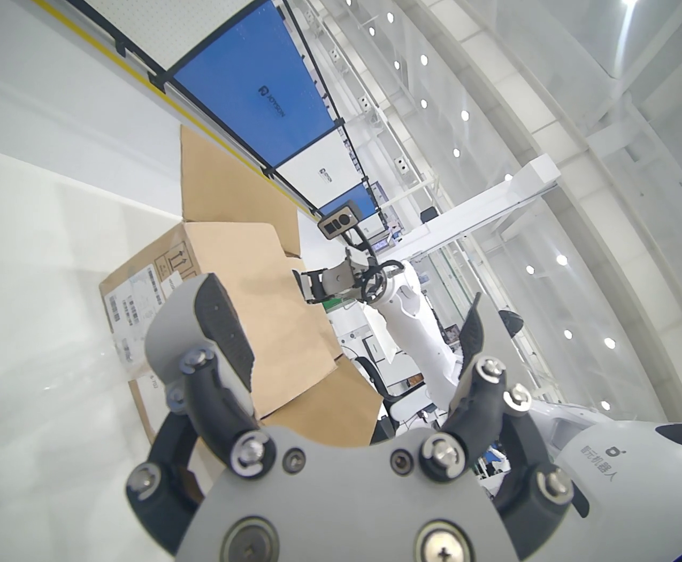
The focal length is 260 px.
> How big is the depth gap between the spot at x=398, y=374 and the box at x=239, y=277? [m]
3.03 meters
> Assess if the spot at x=558, y=357 is at a larger distance from the camera than the spot at x=498, y=201.
yes
> Which is the closer of the two, the spot at x=140, y=80 or the spot at x=319, y=91?
the spot at x=140, y=80
> Less than 6 meters from the camera: is that where the spot at x=314, y=166 is?
yes
> From this vantage point, how far off is the spot at x=557, y=64? [m]
3.26 meters
> Taking depth into account, what's the distance between the box at x=239, y=277 and the spot at x=498, y=201? [m]
5.32 meters
